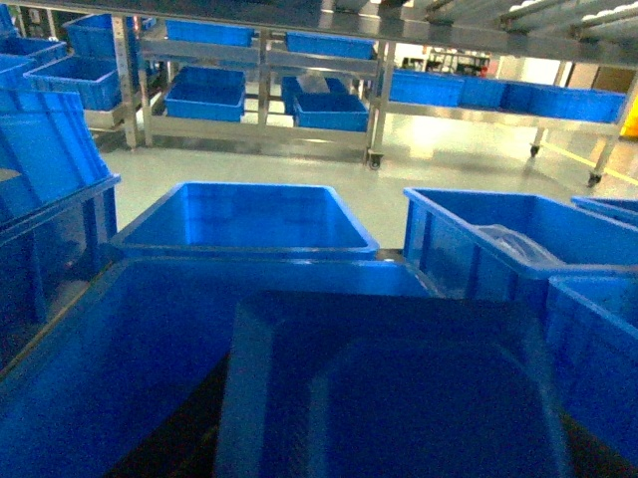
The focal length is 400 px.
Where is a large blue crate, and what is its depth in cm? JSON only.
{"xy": [204, 219], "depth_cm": 85.7}
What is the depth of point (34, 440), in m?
0.244
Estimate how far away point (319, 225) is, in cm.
88.8
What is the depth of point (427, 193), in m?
0.911
